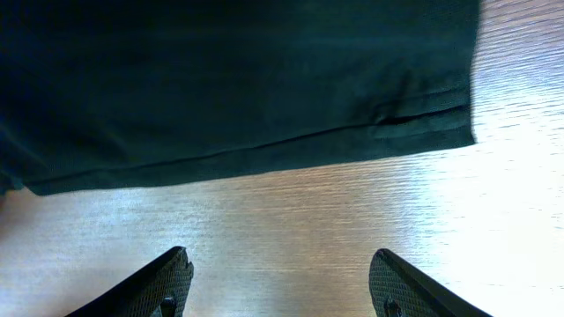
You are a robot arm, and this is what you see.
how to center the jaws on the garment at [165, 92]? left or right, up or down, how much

Left by 2.8 in, then up by 1.4 in.

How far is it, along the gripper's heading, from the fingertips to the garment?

4.1 in.

